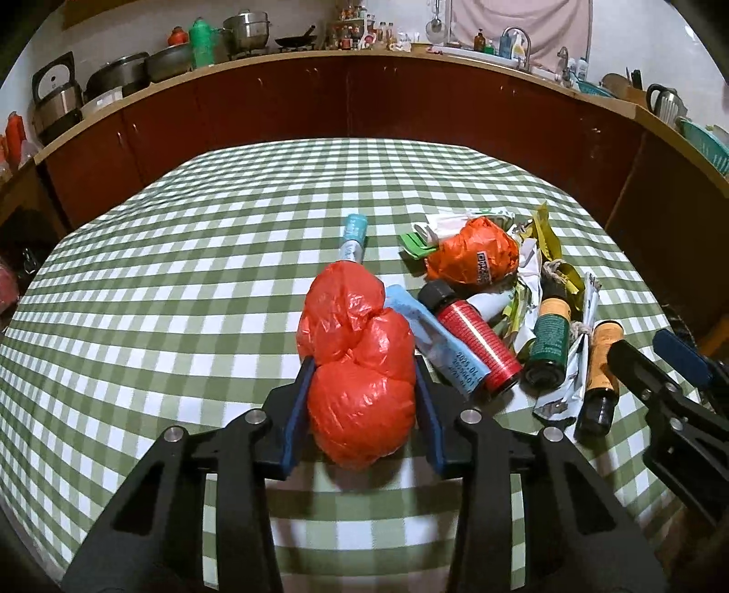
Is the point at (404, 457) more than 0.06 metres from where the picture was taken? yes
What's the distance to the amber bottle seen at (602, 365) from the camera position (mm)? 115 millimetres
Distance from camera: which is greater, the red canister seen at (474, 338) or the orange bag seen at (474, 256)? the orange bag
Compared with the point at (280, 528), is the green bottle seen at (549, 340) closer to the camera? no
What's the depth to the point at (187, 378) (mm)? 133 millimetres
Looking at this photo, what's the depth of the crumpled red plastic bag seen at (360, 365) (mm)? 100 millimetres
